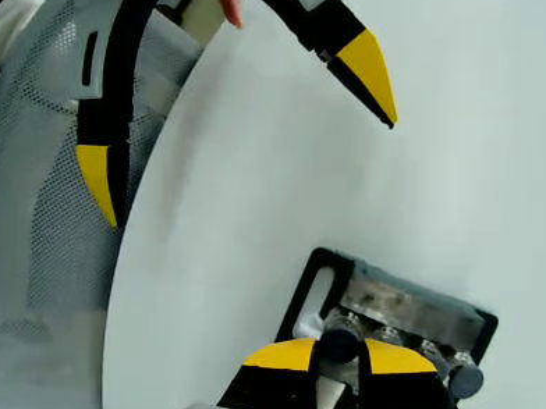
[INFO] farther from viewpoint the dark rubber stopper at (341,341) vs the spot at pixel (291,281): The spot at pixel (291,281)
[INFO] distant one of the spot at pixel (500,184), the spot at pixel (371,75): The spot at pixel (500,184)
[INFO] the spot at pixel (220,361) camera depth: 20.2 centimeters
[INFO] the spot at pixel (543,278) distance from viewpoint: 13.8 centimeters
[INFO] distance from camera to the spot at pixel (155,333): 22.4 centimeters
[INFO] distance from the dark rubber stopper at (341,341) to the spot at pixel (220,361): 12.8 centimeters
